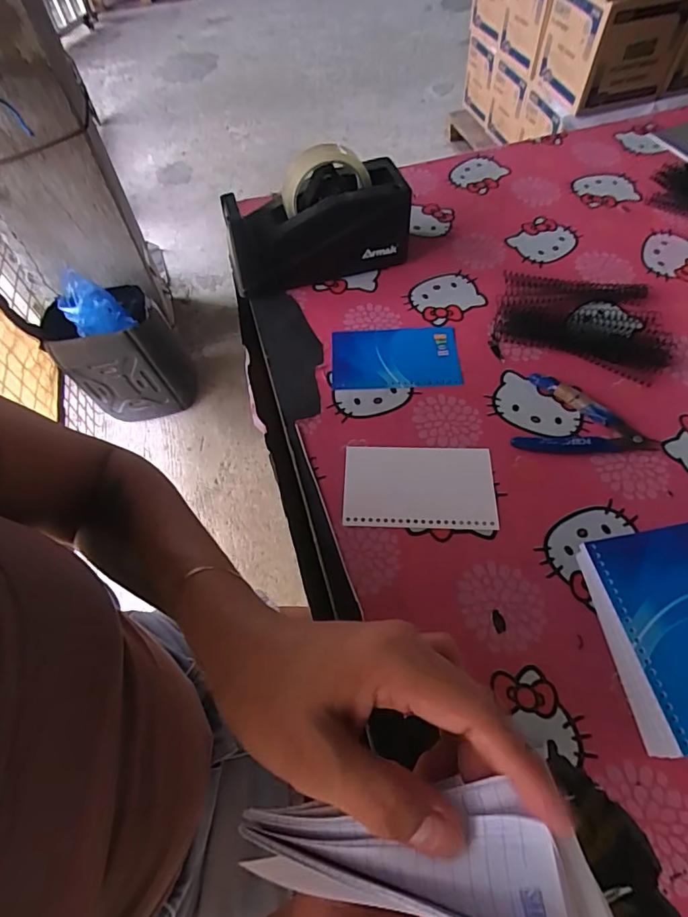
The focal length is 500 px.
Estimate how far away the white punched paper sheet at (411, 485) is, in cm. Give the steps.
Edges: (344, 489), (495, 492)
Real span parallel to the image plane: about 13.1 cm
Span in pixels = sqrt((495 - 344)^2 + (492 - 489)^2) = 151 px
Distance from the camera = focal length * real span / span in pixels = 500 * 13.1 / 151 = 43.4 cm
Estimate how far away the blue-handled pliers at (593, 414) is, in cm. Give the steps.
Edges: (528, 377), (657, 446)
Real span parallel to the image plane: about 13.4 cm
Span in pixels = sqrt((657 - 528)^2 + (446 - 377)^2) = 146 px
Distance from the camera = focal length * real span / span in pixels = 500 * 13.4 / 146 = 45.9 cm
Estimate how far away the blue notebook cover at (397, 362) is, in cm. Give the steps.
Edges: (331, 361), (458, 356)
Real span parallel to the image plane: about 13.1 cm
Span in pixels = sqrt((458 - 331)^2 + (361 - 356)^2) = 127 px
Distance from the camera = focal length * real span / span in pixels = 500 * 13.1 / 127 = 51.6 cm
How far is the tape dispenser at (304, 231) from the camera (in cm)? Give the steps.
Edges: (227, 236), (411, 194)
Real span parallel to the image plane: about 20.5 cm
Span in pixels = sqrt((411 - 227)^2 + (236 - 194)^2) = 189 px
Distance from the camera = focal length * real span / span in pixels = 500 * 20.5 / 189 = 54.2 cm
